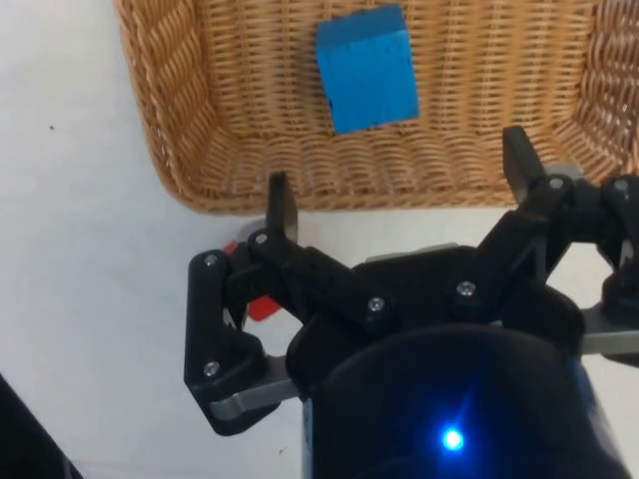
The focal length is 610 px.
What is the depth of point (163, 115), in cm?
34.8
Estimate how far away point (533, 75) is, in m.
0.38
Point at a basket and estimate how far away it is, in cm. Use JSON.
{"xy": [225, 74], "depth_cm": 38.6}
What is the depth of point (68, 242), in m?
0.49
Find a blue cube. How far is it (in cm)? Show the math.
Pixel: (362, 49)
Endpoints: (322, 79), (410, 59)
Apparent span = √((410 - 322)² + (79 - 59)²) = 90 px
Actual span ≈ 4.9 cm
Depth = focal length · actual span / apparent span = 610 · 4.9 / 90 = 33.2 cm
